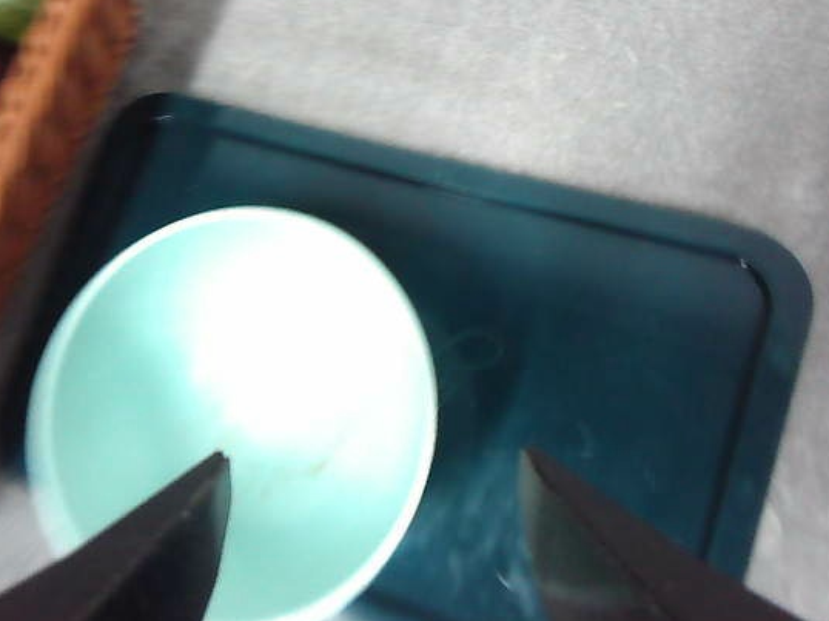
Query: Would cropping away the left half of the photo leave the part of the bowl at (247, 332) in it?
Result: no
Query: If the camera had to face away from the bowl at (247, 332), which way would it rotate, left or right?
Result: right
Query: If you stood in front of the camera facing into its lens, which hand would be on the side of the tray at (617, 335): left or right?
Result: left
